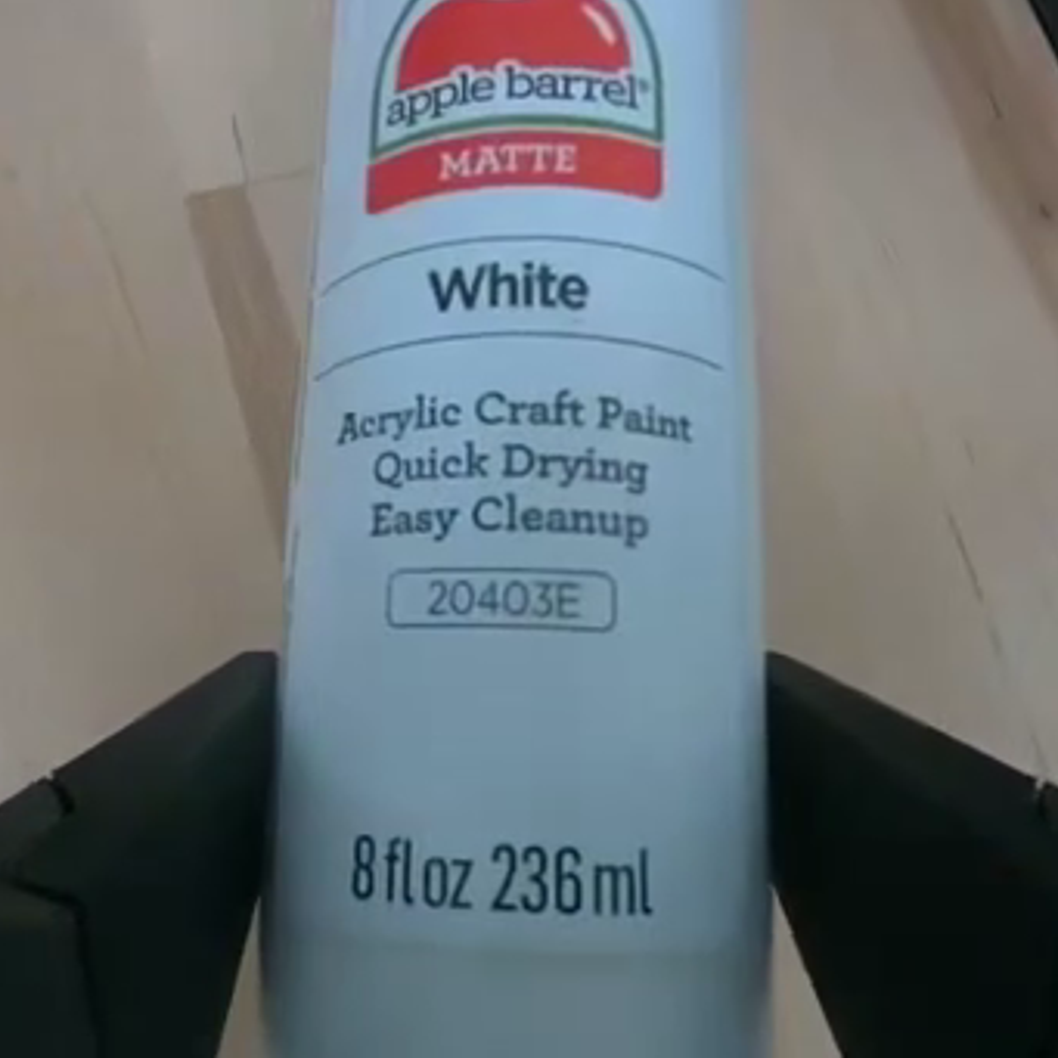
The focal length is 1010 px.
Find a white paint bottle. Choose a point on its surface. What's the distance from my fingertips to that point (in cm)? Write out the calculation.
Where the fingertips would meet: pixel (531, 685), depth ~ 11.0 cm
White paint bottle: pixel (516, 901), depth ~ 8.0 cm
Ahead = object depth - fingertip depth = 8.0 - 11.0 = -3.0 cm
Right of the fingertips ~ -0.4 cm
Down from the fingertips ~ 1.2 cm
Straight-line distance = sqrt(ahead**2 + right**2 + down**2) = sqrt((-3.0)**2 + (-0.4)**2 + 1.2**2) = 3.3 cm
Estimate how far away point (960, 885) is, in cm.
7.0
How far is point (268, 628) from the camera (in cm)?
12.8
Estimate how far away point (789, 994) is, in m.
0.124
